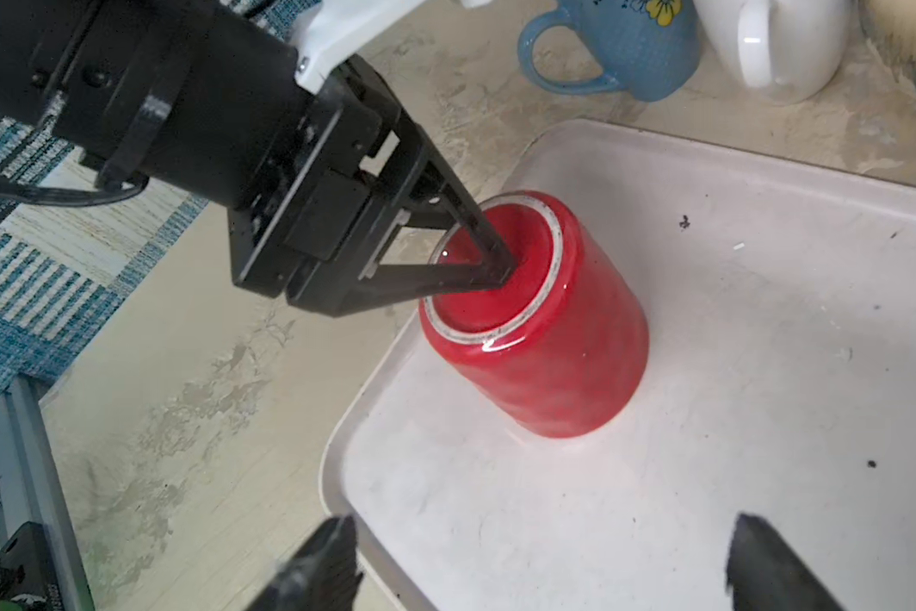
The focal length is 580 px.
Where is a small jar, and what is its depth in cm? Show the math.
Pixel: (549, 342)
Edges: (480, 389), (601, 250)
Size in pixels = √((601 - 480)² + (389 - 250)²) = 184 px
Actual size ≈ 7.6 cm
Distance = focal length · actual size / size in pixels = 580 · 7.6 / 184 = 24.0 cm
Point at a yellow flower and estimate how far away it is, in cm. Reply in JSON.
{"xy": [665, 4], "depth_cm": 33.1}
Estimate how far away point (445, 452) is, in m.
0.318
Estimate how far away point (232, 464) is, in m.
0.392
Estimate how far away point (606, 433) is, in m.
0.283
